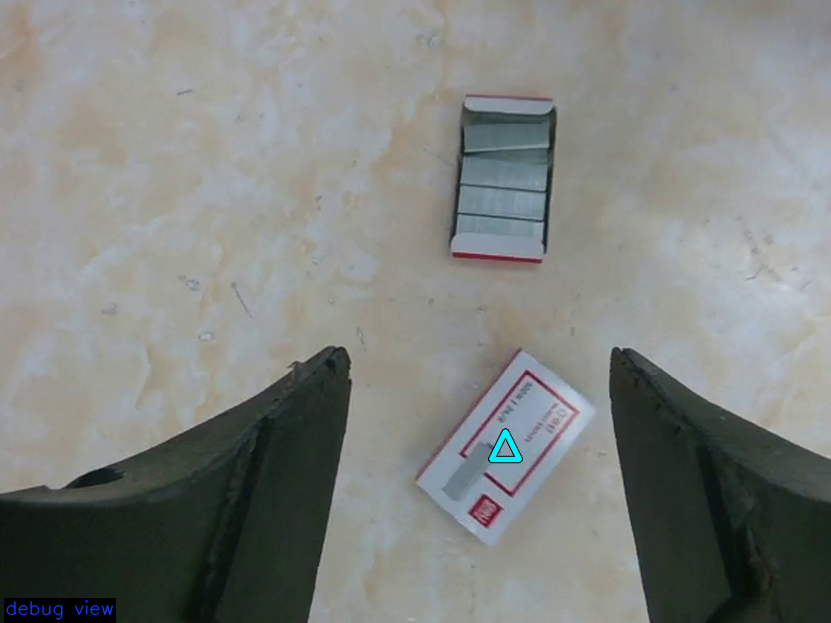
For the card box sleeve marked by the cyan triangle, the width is 4 centimetres.
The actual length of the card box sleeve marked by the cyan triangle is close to 7 centimetres.
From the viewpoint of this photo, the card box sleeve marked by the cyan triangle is 25 centimetres away.
